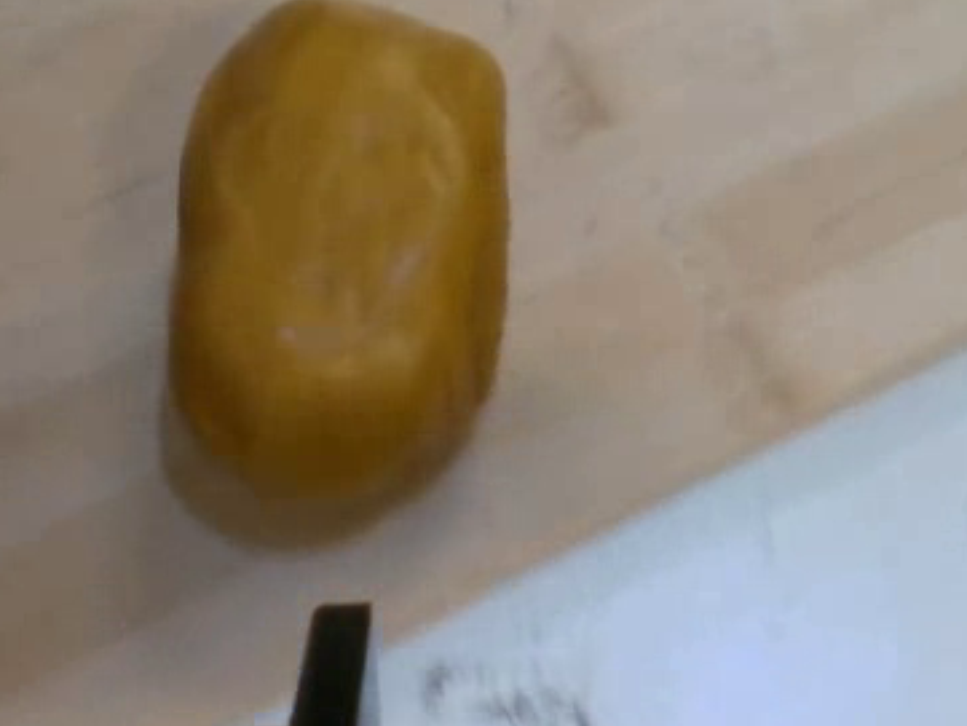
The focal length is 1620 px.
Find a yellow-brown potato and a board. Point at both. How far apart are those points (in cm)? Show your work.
Yellow-brown potato: at (346, 202), depth ≈ 27.0 cm
Board: at (882, 28), depth ≈ 33.8 cm
Difference in the image plane ≈ 11.6 cm
Depth difference = 33.8 − 27.0 = 6.8 cm
Straight-line distance = √(difference in the image plane² + depth difference²) = √(11.6² + 6.8²) = 13.4 cm
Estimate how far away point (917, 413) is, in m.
0.323
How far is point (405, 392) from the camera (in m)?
0.271
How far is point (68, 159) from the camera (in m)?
0.330
